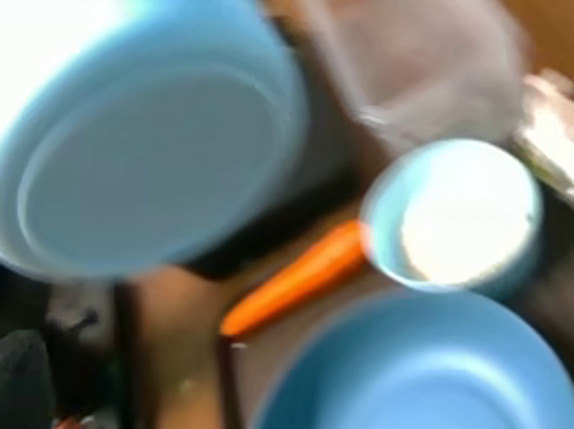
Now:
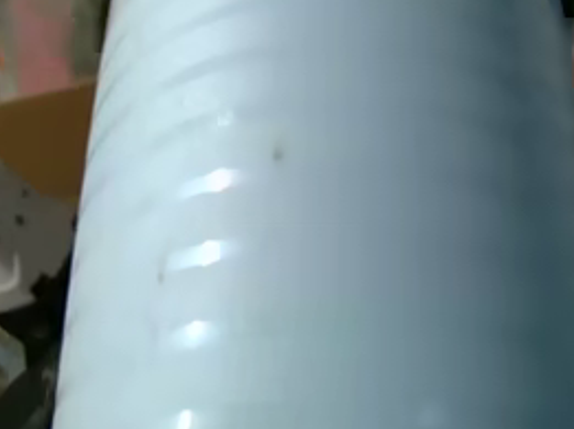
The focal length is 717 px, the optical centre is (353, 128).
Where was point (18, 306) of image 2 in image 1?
out of view
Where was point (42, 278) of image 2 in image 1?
out of view
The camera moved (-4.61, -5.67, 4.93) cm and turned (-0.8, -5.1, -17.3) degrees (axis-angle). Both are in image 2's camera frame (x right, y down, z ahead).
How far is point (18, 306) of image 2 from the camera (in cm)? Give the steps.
In image 1: out of view, so can't triangulate
Estimated depth ≈ 41.5 cm
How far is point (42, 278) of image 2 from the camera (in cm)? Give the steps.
In image 1: out of view, so can't triangulate
Estimated depth ≈ 42.3 cm
